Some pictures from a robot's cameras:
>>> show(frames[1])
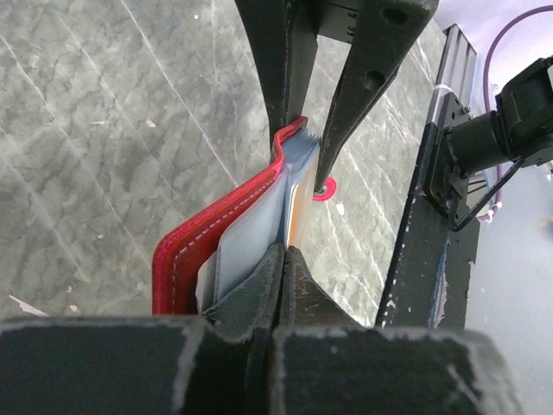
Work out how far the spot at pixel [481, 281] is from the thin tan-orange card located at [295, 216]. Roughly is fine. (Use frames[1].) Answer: 38 centimeters
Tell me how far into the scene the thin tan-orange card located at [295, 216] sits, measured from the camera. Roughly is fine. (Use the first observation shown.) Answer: 14 centimeters
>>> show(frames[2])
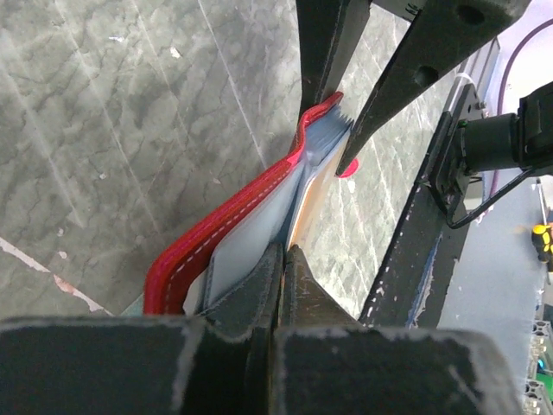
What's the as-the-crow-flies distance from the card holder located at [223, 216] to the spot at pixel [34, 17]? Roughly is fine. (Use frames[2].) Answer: 12 centimeters
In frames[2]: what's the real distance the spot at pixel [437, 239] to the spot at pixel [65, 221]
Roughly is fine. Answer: 35 centimeters
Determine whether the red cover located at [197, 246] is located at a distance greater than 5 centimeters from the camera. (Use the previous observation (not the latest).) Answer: yep
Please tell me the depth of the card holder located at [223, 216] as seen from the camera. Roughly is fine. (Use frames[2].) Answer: 11 centimeters
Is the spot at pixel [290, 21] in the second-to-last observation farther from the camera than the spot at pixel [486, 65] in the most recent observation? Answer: nope
